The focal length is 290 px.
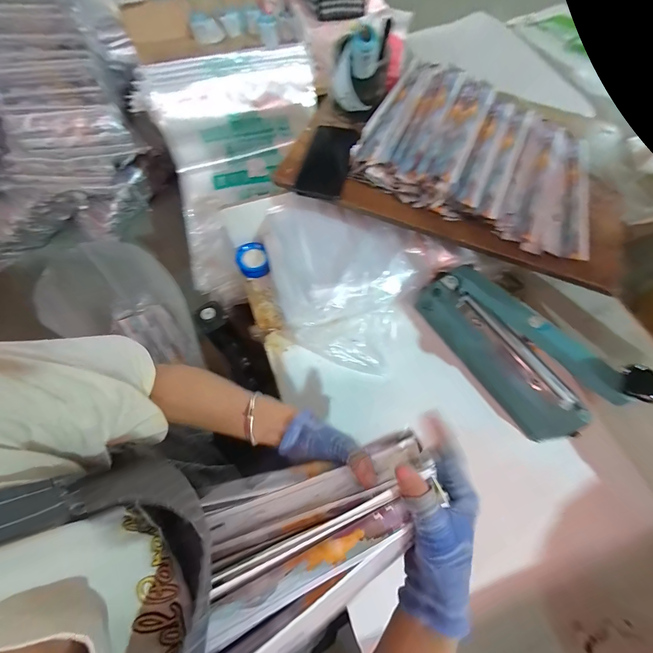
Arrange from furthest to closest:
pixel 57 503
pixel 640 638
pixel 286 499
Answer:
pixel 640 638, pixel 286 499, pixel 57 503

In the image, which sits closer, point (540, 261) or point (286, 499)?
point (286, 499)

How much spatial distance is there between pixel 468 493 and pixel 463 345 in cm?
30.6

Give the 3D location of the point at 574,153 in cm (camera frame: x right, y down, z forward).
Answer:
(44.5, -31.1, 52.4)

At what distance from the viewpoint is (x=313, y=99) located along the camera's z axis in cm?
92.0

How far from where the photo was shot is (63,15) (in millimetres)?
877

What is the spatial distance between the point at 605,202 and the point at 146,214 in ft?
4.576

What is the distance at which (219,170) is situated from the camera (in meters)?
0.859

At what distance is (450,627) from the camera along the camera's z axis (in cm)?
21.8

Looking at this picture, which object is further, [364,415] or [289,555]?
[364,415]

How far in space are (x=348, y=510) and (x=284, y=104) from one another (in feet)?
3.438

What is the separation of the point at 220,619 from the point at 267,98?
3.532 feet

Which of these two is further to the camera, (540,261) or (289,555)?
(540,261)

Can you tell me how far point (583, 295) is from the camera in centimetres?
45.8

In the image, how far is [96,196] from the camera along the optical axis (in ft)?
3.425

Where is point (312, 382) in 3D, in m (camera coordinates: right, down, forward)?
(-0.024, 0.095, 0.500)

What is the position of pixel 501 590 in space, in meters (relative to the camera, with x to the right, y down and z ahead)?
(0.238, 0.359, 0.397)

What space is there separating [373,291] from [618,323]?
366 mm

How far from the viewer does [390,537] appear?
0.242 meters

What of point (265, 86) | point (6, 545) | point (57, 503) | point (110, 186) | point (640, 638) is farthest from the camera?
point (110, 186)

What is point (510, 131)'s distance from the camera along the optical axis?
1.680ft

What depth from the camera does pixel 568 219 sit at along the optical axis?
46.7 cm

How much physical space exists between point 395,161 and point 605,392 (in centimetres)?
42.5
